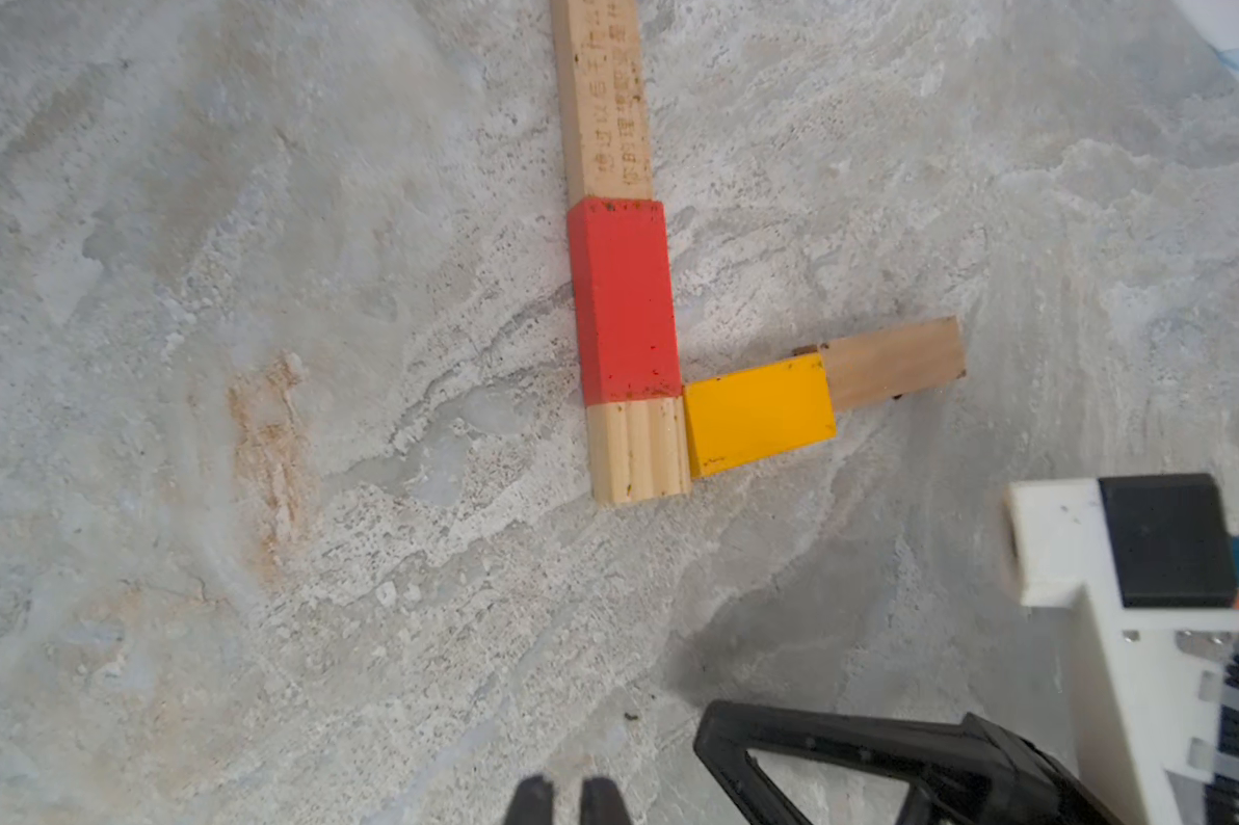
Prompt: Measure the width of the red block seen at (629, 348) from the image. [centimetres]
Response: 3.1

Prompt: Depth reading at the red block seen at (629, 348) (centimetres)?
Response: 21.9

